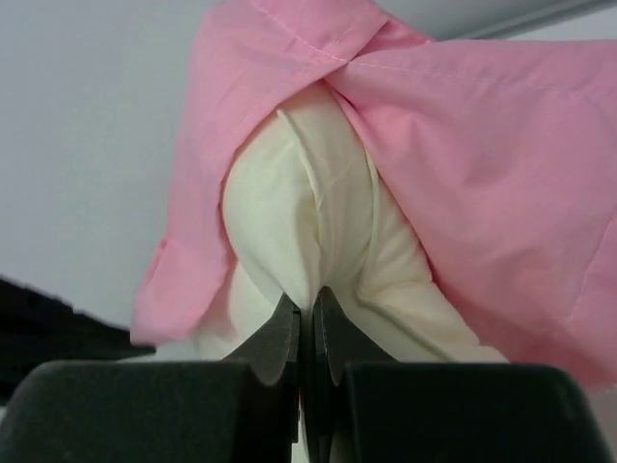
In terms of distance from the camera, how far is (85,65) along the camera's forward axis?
0.606 metres

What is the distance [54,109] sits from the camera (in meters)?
0.618

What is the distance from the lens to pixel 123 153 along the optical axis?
65.3 centimetres

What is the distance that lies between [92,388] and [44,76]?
2.435 ft

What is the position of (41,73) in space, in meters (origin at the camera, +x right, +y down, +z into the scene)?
(-0.420, -0.249, 0.600)

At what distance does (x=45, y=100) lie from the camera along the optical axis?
0.611 metres

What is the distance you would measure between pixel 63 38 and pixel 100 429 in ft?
2.421

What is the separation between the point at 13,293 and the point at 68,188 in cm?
48.9

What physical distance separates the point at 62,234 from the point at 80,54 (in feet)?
0.996

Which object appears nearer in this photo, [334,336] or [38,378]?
[38,378]

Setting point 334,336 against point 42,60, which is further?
point 42,60

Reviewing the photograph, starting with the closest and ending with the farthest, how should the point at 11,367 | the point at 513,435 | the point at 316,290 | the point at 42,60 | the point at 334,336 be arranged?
the point at 513,435 < the point at 334,336 < the point at 316,290 < the point at 11,367 < the point at 42,60

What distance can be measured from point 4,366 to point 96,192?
501 mm

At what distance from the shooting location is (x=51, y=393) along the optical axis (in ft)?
0.107

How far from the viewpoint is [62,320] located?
24.9 centimetres

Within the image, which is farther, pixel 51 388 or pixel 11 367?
pixel 11 367

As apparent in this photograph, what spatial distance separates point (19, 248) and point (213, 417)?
81.4 centimetres

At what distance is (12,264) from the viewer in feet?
2.228

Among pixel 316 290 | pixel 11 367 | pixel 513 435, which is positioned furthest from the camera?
pixel 11 367

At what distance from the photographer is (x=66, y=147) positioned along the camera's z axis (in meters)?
0.634

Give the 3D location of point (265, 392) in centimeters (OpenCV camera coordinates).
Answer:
(-0.5, 1.9, 4.4)

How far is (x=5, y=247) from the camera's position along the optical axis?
0.668 metres

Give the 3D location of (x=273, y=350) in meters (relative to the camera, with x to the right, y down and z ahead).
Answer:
(-0.008, 0.026, 0.084)
